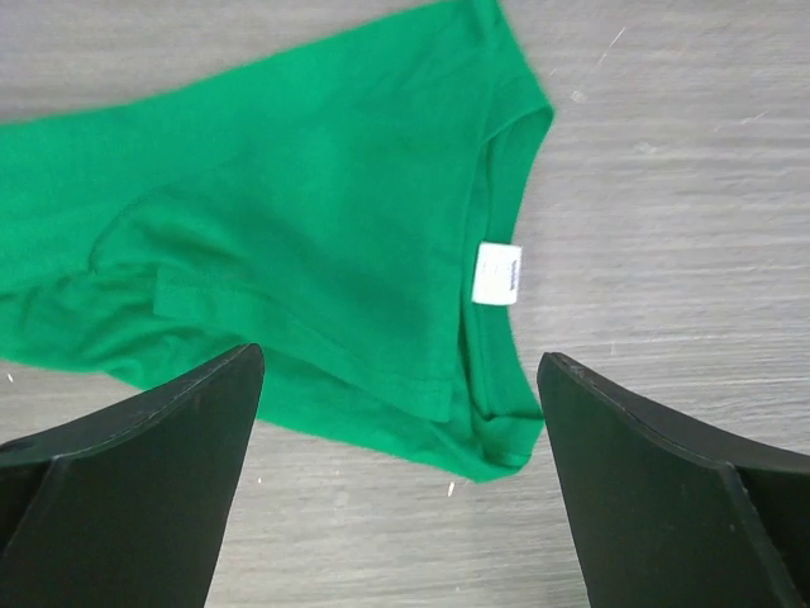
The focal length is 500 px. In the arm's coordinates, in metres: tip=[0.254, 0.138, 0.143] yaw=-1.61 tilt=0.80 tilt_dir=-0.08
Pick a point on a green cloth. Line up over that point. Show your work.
Green cloth: at (299, 203)
Where the gripper would land: (392, 321)
Error right in the image ≈ -0.047 m
Error up in the image ≈ 0.060 m
Image right, in the arm's axes = (cos(yaw), sin(yaw)) = (cos(-1.61), sin(-1.61)) = (-0.039, -0.999)
Image up, in the arm's axes = (-sin(yaw), cos(yaw)) = (0.999, -0.039)
Move = error right × image right + error up × image up = -0.047 × (-0.039, -0.999) + 0.060 × (0.999, -0.039) = (0.062, 0.045) m
New position = tip + move = (0.254, 0.138) + (0.062, 0.045) = (0.316, 0.183) m
Length of the move = √(0.062² + 0.045²) = 0.077 m
Lined up to begin with (within 0.02 m)? 0.077 ≥ 0.02, so no
